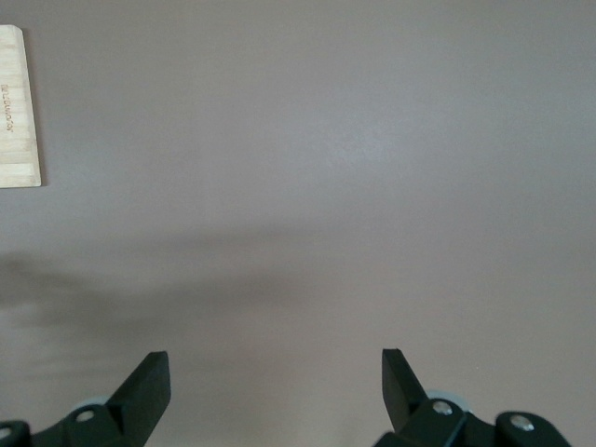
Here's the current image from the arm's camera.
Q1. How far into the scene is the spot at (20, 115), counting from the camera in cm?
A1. 55

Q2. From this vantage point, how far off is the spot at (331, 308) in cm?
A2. 60

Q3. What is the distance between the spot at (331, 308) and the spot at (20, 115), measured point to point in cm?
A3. 58

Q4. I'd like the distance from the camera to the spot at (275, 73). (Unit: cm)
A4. 56

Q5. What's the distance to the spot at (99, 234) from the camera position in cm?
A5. 59

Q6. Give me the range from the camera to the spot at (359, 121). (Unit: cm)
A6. 56

